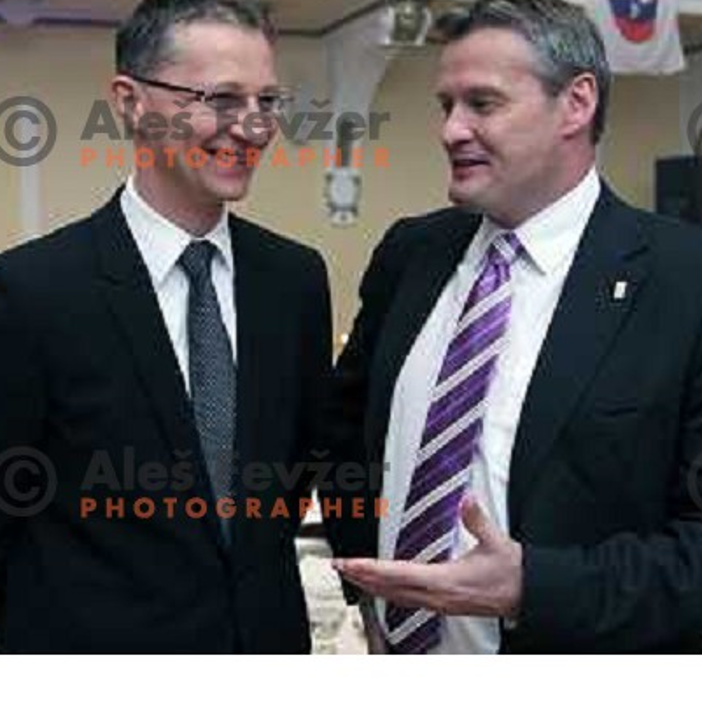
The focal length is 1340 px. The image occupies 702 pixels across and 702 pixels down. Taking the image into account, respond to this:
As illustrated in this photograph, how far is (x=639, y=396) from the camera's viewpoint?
168 cm

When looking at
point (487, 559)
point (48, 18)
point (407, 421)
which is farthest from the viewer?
point (48, 18)

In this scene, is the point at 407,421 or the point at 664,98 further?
the point at 664,98

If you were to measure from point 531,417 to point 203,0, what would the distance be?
704 mm

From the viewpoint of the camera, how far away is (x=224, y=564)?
5.84 feet

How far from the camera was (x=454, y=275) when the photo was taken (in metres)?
1.96

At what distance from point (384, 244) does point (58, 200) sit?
6.43 m

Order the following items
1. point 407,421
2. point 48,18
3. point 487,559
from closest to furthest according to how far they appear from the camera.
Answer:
point 487,559
point 407,421
point 48,18

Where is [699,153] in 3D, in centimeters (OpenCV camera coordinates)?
(238, -135, 910)

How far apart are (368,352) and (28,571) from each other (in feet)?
2.04

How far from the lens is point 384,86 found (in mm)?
8059

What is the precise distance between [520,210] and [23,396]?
718 millimetres

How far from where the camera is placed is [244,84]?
1.78m

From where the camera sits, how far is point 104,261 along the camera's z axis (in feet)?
5.91

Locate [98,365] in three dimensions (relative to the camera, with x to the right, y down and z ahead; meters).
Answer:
(-0.33, 0.02, 1.74)

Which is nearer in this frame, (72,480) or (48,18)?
(72,480)

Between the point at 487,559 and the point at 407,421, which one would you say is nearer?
the point at 487,559

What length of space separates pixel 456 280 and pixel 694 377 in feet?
1.36

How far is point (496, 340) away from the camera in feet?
5.94

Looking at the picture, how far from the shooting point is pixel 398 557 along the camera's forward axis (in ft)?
6.33

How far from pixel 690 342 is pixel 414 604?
1.56 ft

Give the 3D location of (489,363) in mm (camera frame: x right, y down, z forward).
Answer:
(186, 16, 1800)

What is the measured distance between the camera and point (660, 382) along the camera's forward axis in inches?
65.7
